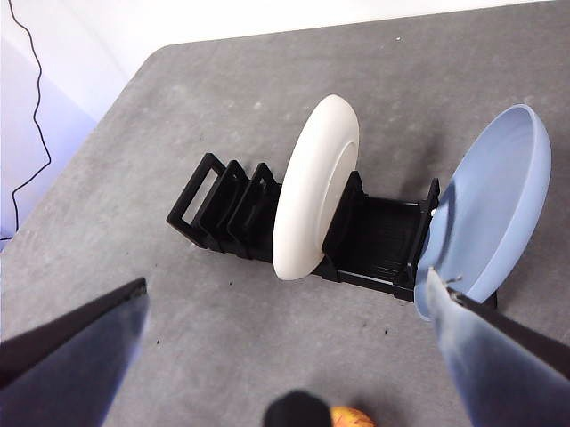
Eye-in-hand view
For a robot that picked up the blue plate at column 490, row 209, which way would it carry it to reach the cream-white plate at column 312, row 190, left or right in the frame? Left
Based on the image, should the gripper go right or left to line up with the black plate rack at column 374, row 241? Right
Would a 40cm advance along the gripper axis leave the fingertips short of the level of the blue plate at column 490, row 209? No
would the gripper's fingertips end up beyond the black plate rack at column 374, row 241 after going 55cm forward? Yes
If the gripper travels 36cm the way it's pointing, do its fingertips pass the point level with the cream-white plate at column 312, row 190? Yes
